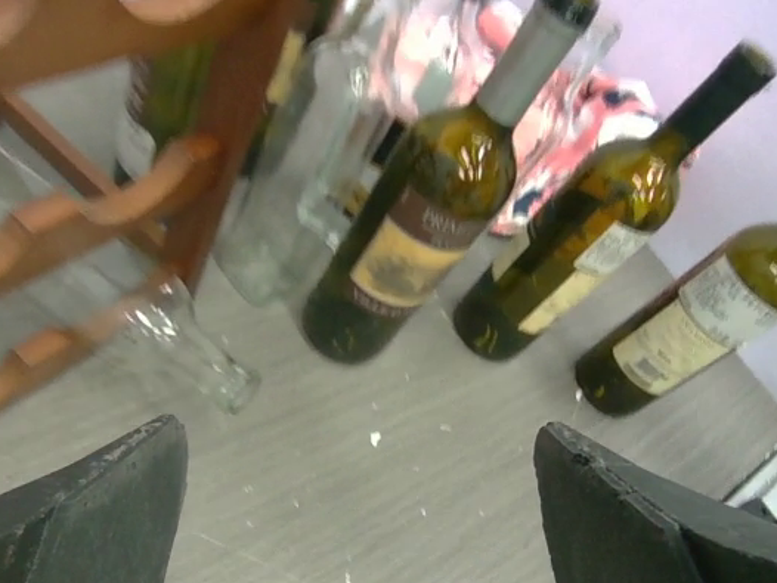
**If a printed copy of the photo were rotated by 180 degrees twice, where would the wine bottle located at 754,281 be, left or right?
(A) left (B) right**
B

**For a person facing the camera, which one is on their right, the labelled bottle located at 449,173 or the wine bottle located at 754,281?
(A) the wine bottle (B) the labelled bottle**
B

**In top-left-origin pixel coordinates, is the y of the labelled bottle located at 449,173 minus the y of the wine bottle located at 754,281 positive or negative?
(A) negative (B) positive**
A

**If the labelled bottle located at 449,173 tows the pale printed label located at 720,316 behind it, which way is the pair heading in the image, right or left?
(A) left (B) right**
A

